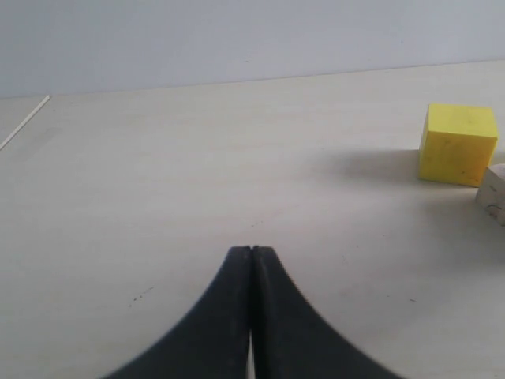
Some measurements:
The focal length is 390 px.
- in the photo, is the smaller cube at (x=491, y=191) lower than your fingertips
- No.
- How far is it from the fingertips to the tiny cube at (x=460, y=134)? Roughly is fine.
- Roughly 32 cm.
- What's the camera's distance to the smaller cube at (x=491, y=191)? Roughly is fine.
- Close to 35 cm.
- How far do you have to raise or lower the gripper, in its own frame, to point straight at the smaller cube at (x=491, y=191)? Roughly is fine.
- It's 7 cm down in the gripper's frame.
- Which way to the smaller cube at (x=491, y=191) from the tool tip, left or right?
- Easy: right.
